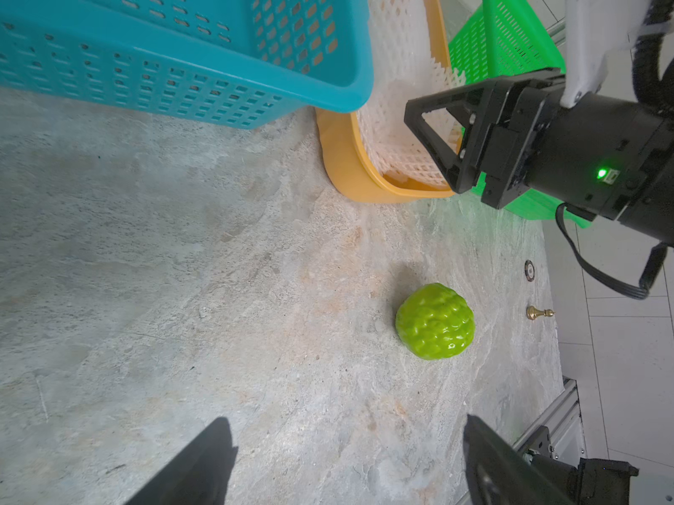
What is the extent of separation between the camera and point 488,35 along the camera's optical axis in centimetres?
31.8

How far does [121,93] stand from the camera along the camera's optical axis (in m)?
0.168

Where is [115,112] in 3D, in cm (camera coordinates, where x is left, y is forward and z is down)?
(13.9, 18.9, -8.3)

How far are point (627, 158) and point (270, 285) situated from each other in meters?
0.239

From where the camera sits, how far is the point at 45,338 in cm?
15.6

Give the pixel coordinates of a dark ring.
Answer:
(528,271)

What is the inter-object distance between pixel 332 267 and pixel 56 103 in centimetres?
20.6

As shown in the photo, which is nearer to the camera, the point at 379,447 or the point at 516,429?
the point at 379,447

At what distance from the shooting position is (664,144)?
5.42 inches

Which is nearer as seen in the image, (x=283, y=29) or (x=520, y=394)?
(x=283, y=29)

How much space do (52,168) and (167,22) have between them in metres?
0.124

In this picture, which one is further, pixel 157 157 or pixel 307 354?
pixel 307 354

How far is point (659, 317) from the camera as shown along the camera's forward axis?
1.647ft

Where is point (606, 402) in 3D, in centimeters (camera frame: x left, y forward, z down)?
(-58.0, 56.4, 30.2)

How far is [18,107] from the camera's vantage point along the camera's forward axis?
164 mm

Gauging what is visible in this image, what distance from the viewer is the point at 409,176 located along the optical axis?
0.286m

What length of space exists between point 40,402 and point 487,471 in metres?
0.212

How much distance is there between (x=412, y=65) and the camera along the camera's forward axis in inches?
10.35
